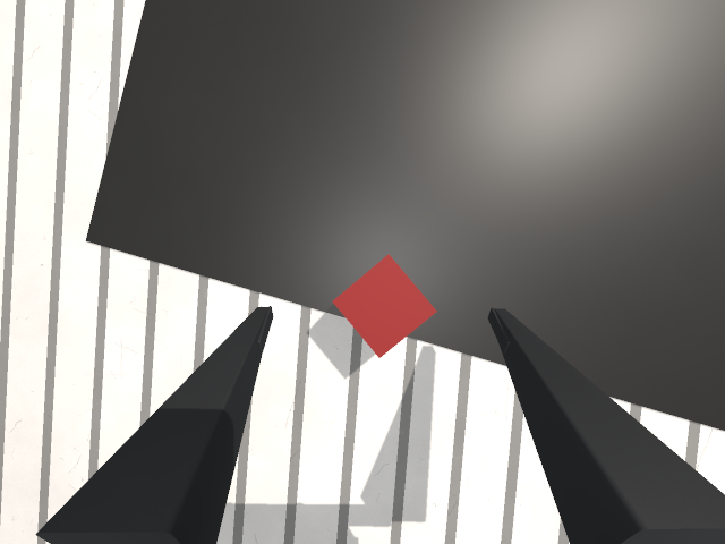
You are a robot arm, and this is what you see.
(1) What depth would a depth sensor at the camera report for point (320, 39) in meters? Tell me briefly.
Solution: Depth: 0.166 m.
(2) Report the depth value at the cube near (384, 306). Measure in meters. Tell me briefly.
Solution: 0.136 m or so.
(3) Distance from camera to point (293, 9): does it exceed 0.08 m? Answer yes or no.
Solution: Yes.
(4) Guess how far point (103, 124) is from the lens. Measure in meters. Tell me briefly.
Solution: Roughly 0.176 m from the viewpoint.
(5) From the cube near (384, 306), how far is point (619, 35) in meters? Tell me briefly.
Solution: About 0.172 m apart.
